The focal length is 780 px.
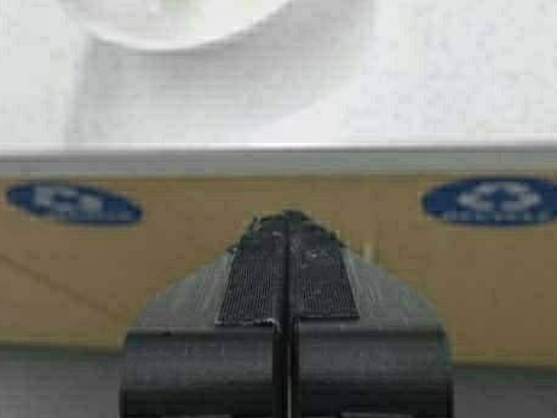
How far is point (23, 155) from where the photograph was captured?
426mm

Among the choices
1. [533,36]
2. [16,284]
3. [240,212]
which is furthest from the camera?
[16,284]

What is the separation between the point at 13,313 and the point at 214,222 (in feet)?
1.742

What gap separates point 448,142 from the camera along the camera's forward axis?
0.363 m

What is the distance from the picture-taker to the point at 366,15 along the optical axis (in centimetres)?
38.9

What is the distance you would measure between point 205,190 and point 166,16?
122 millimetres

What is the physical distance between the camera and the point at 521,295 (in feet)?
2.263

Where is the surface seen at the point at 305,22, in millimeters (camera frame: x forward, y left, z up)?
(398, -14, 96)

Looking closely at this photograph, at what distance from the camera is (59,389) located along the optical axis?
1321mm

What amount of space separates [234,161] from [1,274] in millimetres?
466

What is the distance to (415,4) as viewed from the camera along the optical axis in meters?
0.383

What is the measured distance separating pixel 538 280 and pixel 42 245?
0.416 metres

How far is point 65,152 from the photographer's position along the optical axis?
1.370ft

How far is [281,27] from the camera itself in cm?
40.1

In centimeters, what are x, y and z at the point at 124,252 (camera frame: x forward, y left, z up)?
(67.2, 13.1, -3.7)

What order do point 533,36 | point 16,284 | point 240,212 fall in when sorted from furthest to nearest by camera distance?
point 16,284 > point 240,212 > point 533,36

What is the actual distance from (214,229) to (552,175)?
258 mm

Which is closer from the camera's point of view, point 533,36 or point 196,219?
point 533,36

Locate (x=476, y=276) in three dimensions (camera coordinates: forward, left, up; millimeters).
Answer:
(646, -165, -57)

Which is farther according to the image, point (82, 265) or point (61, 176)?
point (82, 265)

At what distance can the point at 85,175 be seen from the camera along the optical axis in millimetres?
441

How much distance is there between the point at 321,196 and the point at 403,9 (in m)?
0.145

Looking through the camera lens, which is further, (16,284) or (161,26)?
(16,284)
